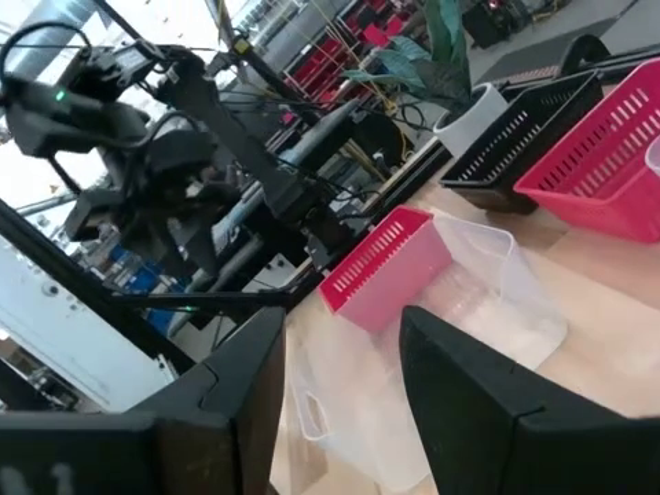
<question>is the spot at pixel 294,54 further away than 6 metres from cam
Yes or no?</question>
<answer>no</answer>
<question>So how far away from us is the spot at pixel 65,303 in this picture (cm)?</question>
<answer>361.9 centimetres</answer>
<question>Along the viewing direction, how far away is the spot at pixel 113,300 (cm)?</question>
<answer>77.8 centimetres</answer>
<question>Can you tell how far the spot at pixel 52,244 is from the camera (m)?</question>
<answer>0.747 metres</answer>
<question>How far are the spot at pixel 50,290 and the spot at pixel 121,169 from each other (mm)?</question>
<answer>3832 millimetres</answer>
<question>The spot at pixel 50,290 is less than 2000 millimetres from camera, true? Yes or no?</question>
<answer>no</answer>
